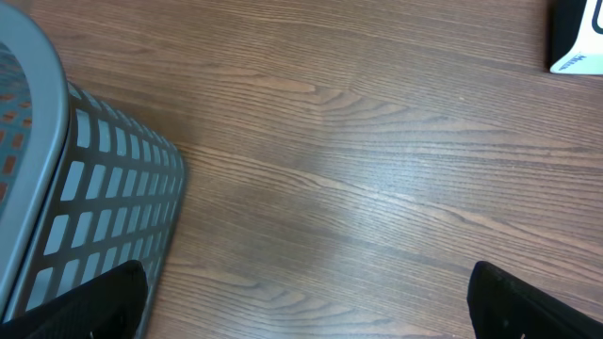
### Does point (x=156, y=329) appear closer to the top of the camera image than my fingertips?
no

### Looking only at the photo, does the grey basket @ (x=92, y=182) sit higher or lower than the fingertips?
higher

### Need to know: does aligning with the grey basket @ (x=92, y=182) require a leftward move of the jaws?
yes

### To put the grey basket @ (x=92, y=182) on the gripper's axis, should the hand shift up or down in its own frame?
down

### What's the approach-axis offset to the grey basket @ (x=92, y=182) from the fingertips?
0.12 m

